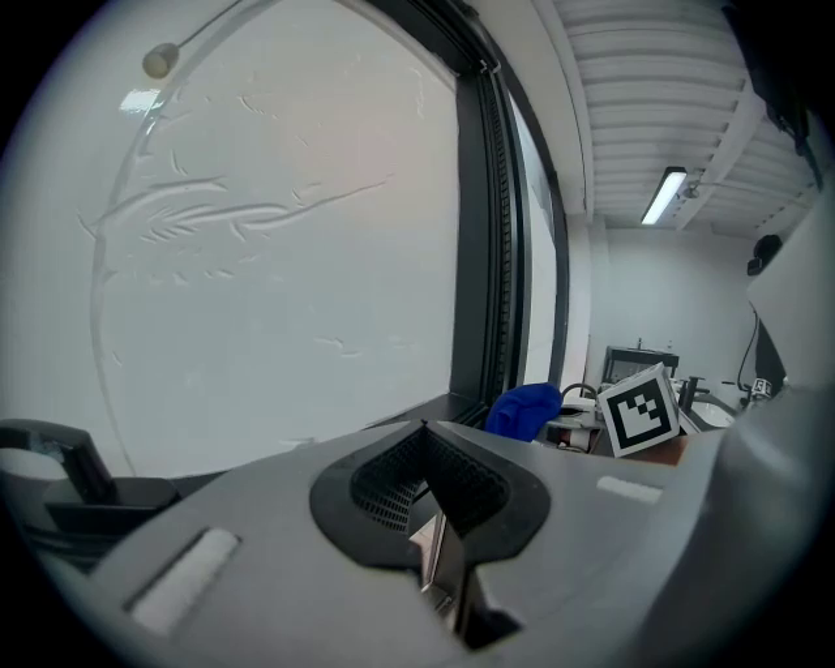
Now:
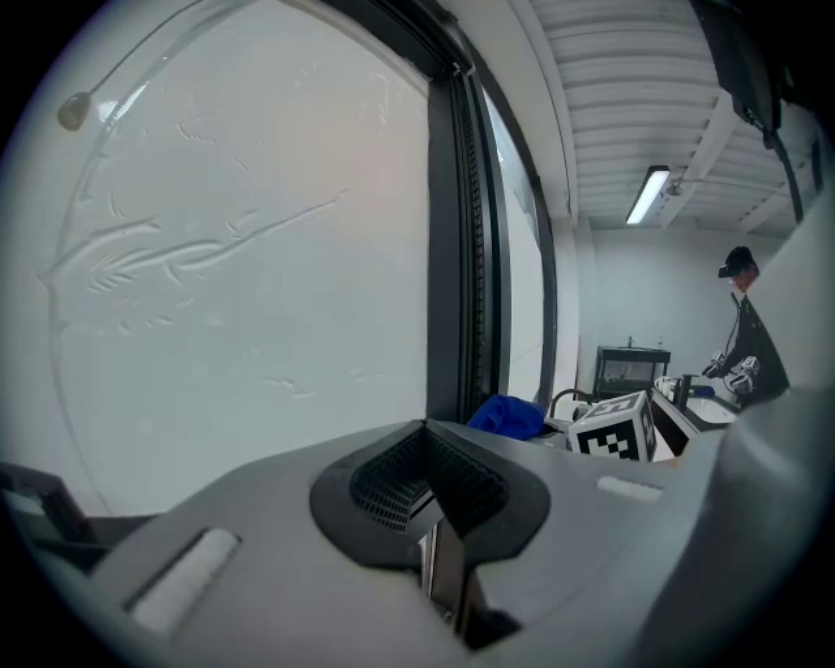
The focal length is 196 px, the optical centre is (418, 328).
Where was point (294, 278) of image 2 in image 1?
[348, 248]
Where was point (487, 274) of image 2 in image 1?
[513, 259]
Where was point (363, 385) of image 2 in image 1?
[400, 353]
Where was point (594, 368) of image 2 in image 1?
[602, 367]
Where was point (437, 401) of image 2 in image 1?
[461, 377]
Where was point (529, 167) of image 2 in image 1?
[546, 163]
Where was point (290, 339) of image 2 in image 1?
[342, 303]
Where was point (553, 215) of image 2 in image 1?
[569, 212]
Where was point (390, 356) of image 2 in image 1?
[424, 330]
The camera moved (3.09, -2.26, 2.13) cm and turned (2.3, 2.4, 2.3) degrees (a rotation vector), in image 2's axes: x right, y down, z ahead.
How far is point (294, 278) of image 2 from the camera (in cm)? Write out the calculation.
Same point in image 1: (348, 248)
Lens distortion: too large to triangulate
Depth ≈ 15.0 cm
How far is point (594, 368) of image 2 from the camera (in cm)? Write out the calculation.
Same point in image 1: (602, 367)
Lens distortion: too large to triangulate
Depth ≈ 224.1 cm
